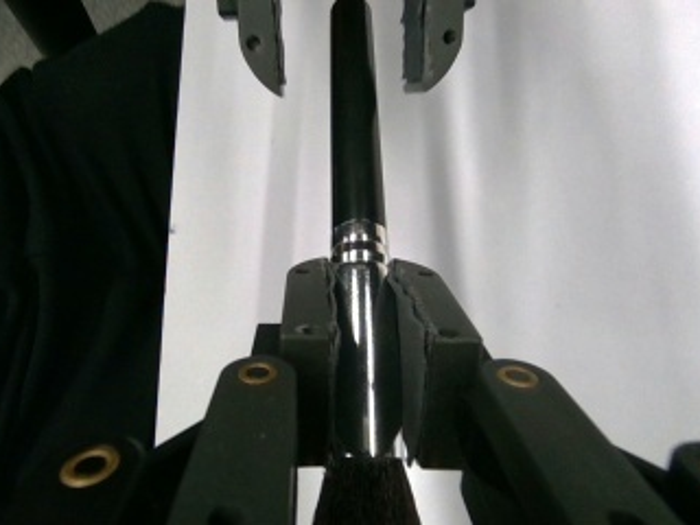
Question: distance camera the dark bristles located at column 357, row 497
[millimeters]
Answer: 76

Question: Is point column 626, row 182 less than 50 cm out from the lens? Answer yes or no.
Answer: yes

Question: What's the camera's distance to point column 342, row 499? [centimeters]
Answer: 7.6

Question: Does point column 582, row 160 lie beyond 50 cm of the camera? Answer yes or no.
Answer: no

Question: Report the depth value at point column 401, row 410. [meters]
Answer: 0.087

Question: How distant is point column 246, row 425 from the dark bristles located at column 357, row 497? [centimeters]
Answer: 2.9

